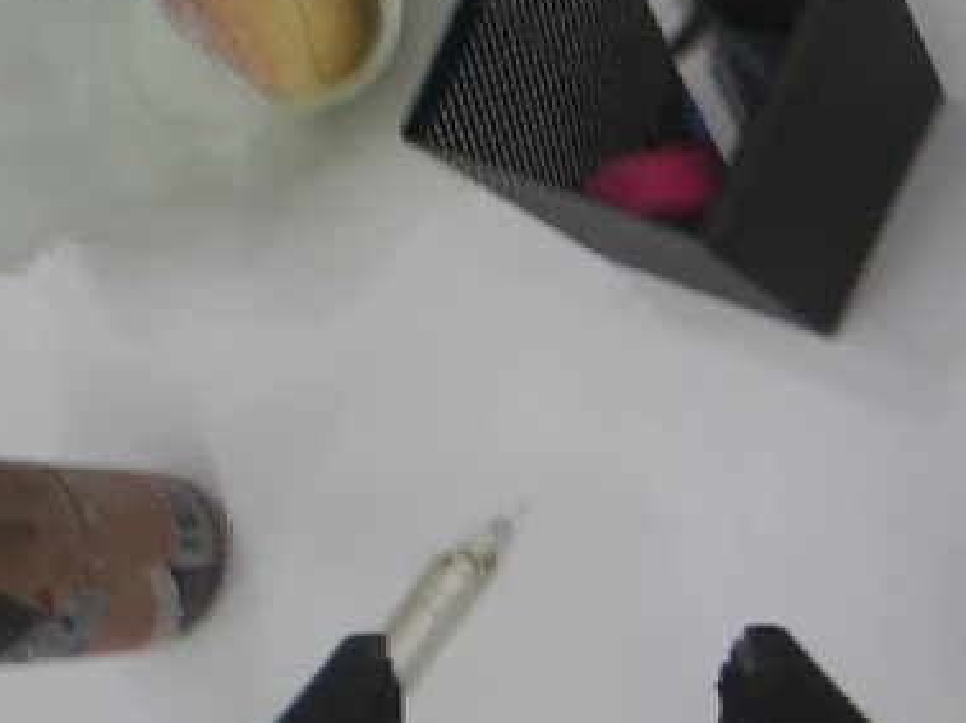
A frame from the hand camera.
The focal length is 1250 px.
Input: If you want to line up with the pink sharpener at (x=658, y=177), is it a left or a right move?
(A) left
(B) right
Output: (B) right
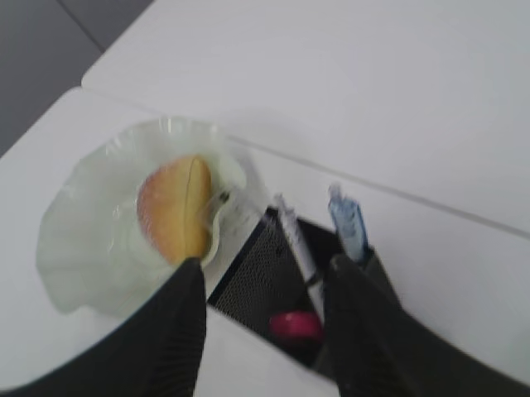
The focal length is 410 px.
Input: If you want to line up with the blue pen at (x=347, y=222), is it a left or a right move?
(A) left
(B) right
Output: (B) right
